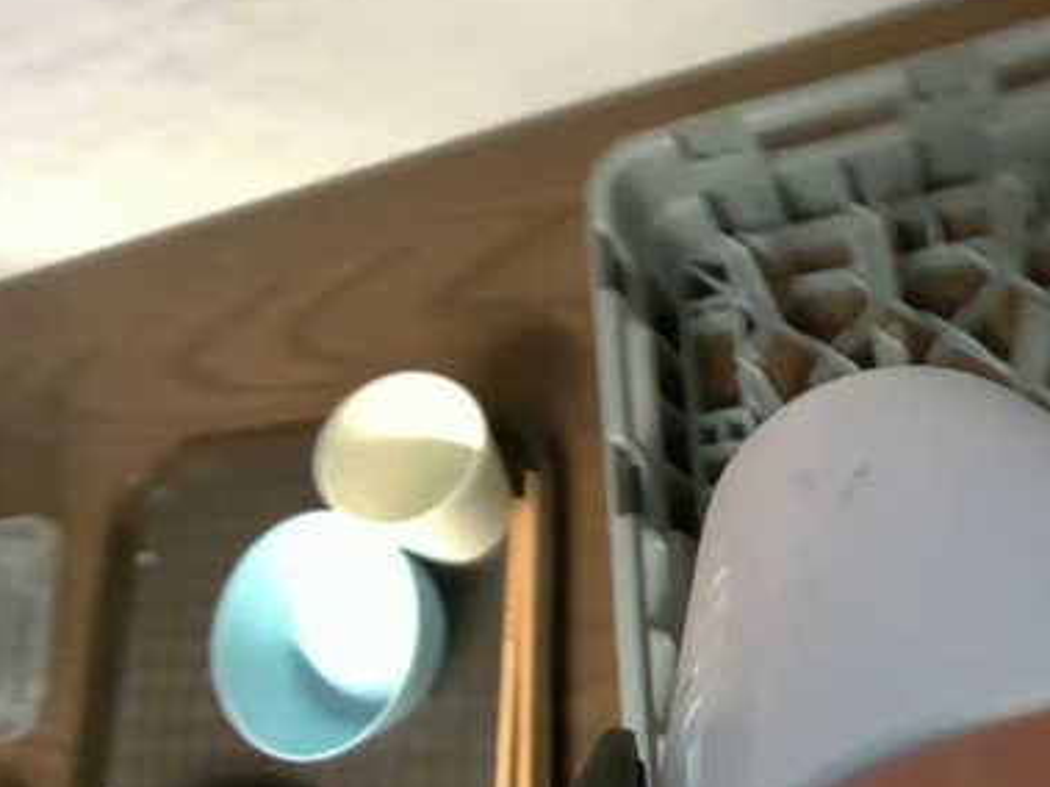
<question>What's the white cup @ 411,469's width? Report lengths in cm. Round it.</question>
<answer>9</answer>
